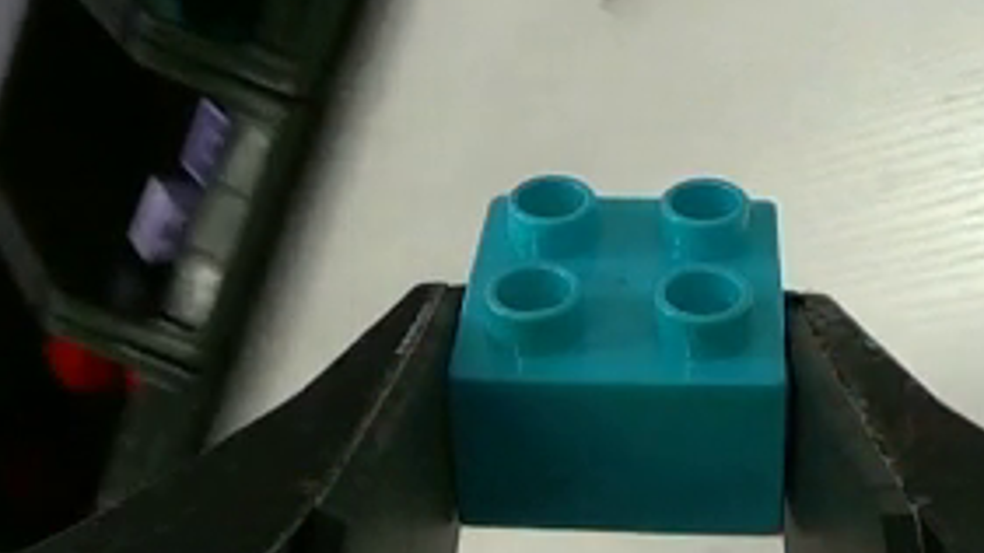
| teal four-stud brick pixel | (618, 355) |
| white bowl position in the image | Not in frame |
